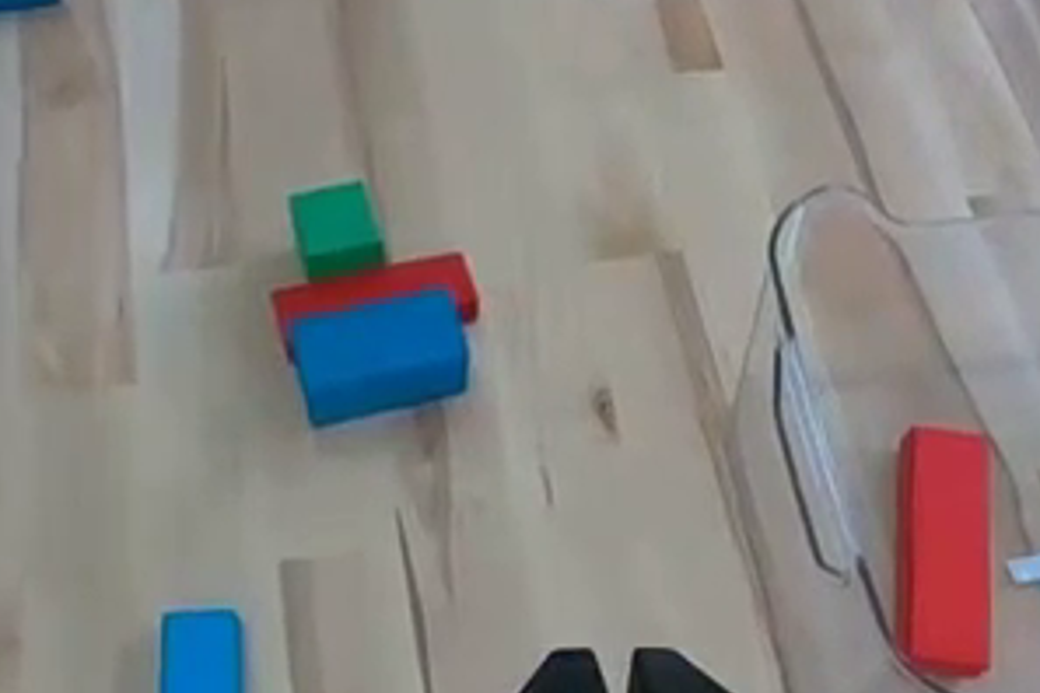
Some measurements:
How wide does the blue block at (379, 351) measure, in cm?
3.8 cm
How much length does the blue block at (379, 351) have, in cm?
6.1 cm
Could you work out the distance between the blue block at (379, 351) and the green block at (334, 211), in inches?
2.5 in
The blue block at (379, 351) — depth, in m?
0.403 m
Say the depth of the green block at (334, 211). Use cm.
42.7 cm
